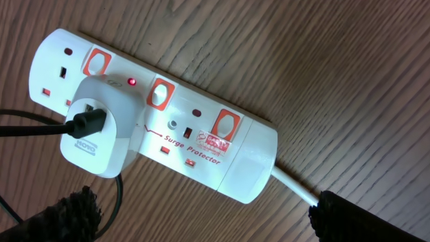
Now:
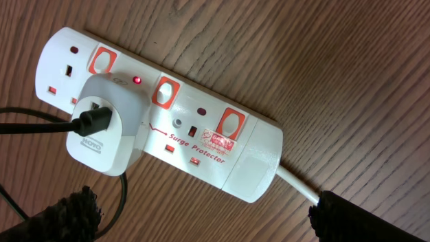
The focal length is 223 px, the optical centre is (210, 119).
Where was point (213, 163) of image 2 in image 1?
[208, 164]
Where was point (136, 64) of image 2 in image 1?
[130, 66]
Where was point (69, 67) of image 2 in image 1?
[63, 68]
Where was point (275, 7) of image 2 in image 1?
[269, 9]
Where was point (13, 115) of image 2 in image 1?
[6, 118]
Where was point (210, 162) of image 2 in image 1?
[205, 163]
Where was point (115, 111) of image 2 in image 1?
[110, 112]
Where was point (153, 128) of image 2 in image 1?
[148, 129]
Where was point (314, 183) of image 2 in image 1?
[309, 184]
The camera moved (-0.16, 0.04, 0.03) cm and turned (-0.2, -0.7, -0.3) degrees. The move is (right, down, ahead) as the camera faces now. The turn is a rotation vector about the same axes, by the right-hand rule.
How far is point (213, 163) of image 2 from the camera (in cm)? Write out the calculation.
In image 1: (208, 164)
Lens distortion: small
Without the rotation = (208, 164) rotated by (0.2, 0.7, 0.3) degrees = (210, 163)
Shift in x = 210 - 213 = -3 px, too small to triangulate
Depth ~ 17.5 cm
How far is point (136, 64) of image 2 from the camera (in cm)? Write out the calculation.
In image 1: (130, 66)
Lens distortion: small
Without the rotation = (130, 66) rotated by (0.2, 0.7, 0.3) degrees = (133, 65)
Shift in x = 133 - 136 = -3 px, too small to triangulate
Depth ~ 17.0 cm
